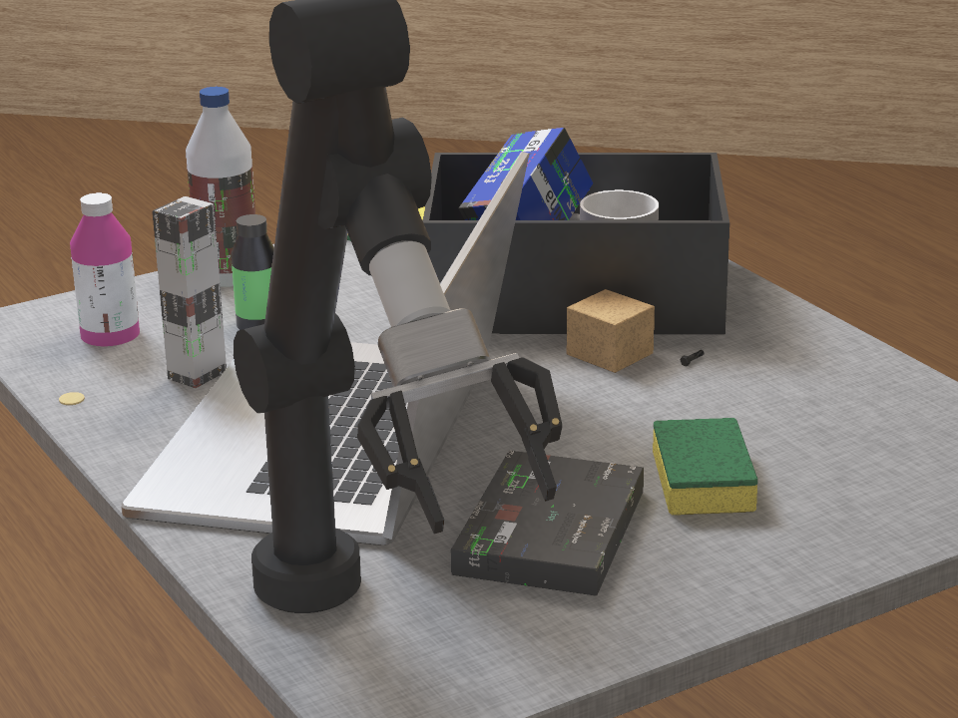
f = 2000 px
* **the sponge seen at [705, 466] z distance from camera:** 169 centimeters
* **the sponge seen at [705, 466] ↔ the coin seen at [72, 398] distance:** 61 centimeters
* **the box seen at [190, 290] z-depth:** 187 centimeters
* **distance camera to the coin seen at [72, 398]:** 189 centimeters
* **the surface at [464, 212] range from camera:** 201 centimeters
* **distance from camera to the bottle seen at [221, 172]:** 207 centimeters
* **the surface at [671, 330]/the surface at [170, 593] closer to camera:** the surface at [170, 593]
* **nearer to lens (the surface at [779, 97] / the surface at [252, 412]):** the surface at [252, 412]
